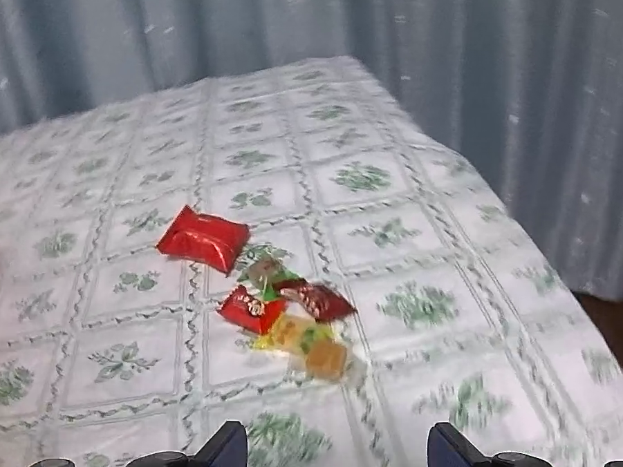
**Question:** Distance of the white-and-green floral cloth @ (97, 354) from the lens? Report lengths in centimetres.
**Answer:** 34.0cm

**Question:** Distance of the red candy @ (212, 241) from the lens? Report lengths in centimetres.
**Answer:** 39.1cm

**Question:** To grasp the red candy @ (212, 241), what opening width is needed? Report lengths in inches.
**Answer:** 1.5in

